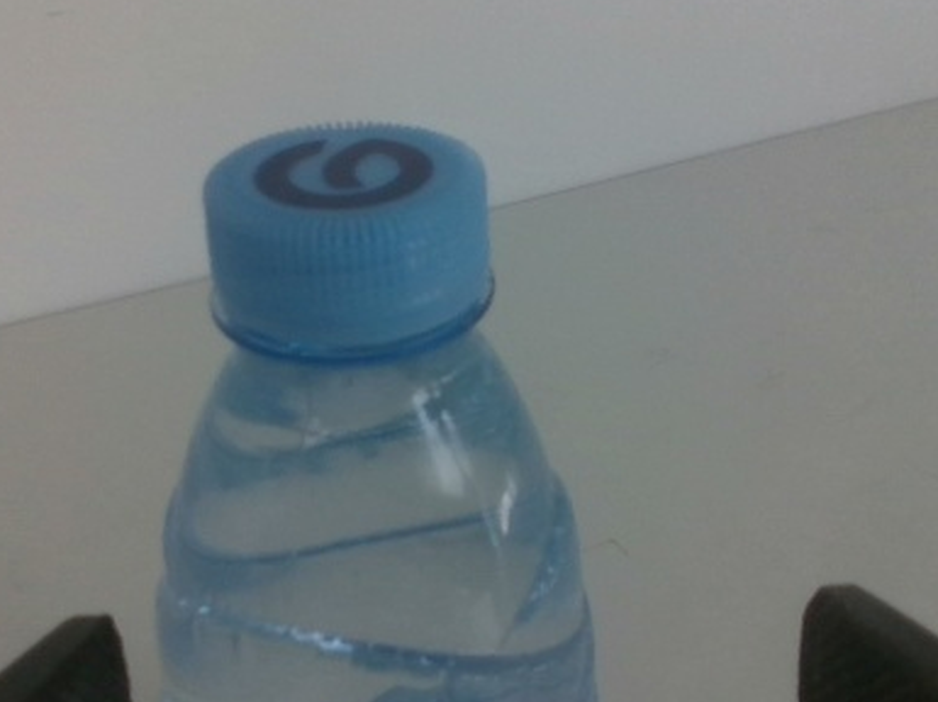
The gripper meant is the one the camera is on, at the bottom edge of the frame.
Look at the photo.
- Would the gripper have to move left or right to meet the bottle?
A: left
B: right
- A
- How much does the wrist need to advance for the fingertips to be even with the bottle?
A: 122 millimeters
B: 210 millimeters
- A
